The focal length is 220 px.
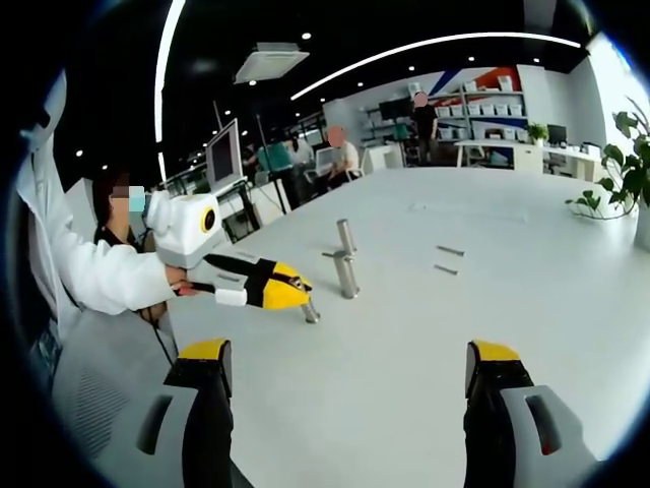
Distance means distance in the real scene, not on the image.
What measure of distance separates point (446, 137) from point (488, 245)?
18.442 ft

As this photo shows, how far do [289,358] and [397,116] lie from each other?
4317 millimetres

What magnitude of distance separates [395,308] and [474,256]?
6.24 inches

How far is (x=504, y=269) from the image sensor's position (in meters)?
0.238

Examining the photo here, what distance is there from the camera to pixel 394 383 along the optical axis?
0.161 metres

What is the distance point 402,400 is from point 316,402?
0.254 feet

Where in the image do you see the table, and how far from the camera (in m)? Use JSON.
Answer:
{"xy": [355, 376], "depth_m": 0.178}

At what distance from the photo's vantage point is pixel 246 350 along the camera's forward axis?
0.770 feet

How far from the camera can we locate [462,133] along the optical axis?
4.106 m

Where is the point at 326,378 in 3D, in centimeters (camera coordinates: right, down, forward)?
(-1.1, 12.7, 18.3)

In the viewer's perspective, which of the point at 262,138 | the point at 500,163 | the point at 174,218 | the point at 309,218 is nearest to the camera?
the point at 174,218

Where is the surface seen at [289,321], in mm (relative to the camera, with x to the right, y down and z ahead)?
(-64, 97, 269)

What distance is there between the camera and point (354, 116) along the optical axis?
5.141 m

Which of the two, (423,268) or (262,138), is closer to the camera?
(423,268)

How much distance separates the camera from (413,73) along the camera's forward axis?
4.028 metres

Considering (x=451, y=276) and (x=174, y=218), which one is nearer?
(x=174, y=218)

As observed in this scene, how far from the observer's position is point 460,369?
15.0 centimetres

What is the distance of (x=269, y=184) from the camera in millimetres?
2015
